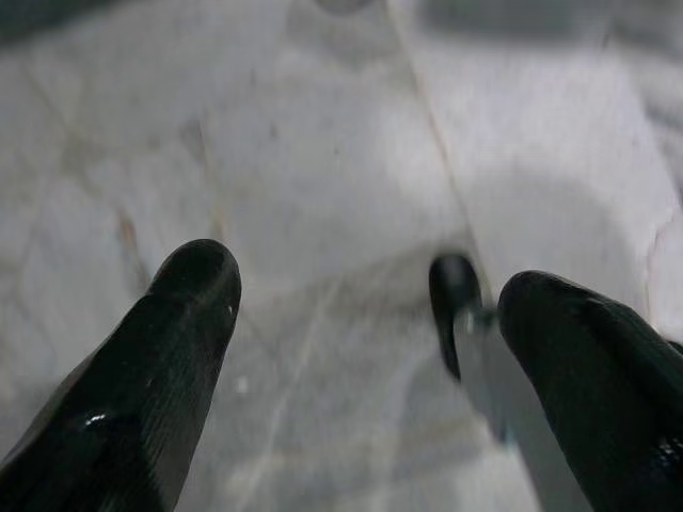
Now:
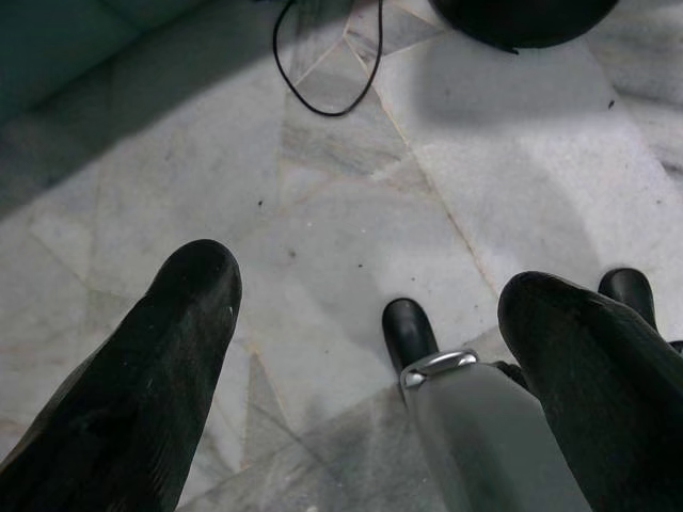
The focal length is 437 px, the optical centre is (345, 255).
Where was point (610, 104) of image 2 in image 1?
[606, 37]
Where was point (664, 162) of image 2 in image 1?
[646, 104]
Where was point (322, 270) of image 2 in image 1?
[299, 151]
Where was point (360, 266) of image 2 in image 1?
[336, 152]
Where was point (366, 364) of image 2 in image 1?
[323, 248]
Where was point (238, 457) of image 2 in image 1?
hidden
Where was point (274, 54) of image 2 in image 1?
out of view
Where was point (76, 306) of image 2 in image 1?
[54, 148]
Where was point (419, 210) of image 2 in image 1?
[403, 110]
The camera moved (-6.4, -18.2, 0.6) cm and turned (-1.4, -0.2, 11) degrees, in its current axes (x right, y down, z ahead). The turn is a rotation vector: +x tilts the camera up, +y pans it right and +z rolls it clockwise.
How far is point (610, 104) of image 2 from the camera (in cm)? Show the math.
In image 1: (606, 37)
Lens distortion: small
Without the rotation = (606, 37) rotated by (1.4, 0.2, -11) degrees = (564, -24)
Shift in y = -24 - 104 = -128 px
Pixels from centre = -24 - 255 = -279 px
Depth = (focal length × move down - pixels from centre × move ahead) / shift = (437 × (-18.2) - (-279) × 0.6) / (-128) = (-7953.4 - (-167.4)) / (-128) = -7786 / (-128) = 60.8 cm
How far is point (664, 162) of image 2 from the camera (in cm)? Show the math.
In image 1: (646, 104)
Lens distortion: small
Without the rotation = (646, 104) rotated by (1.4, 0.2, -11) degrees = (616, 36)
Shift in y = 36 - 162 = -126 px
Pixels from centre = 36 - 255 = -219 px
Depth = (focal length × move down - pixels from centre × move ahead) / shift = (437 × (-18.2) - (-219) × 0.6) / (-126) = (-7953.4 - (-131.4)) / (-126) = -7822 / (-126) = 62.1 cm
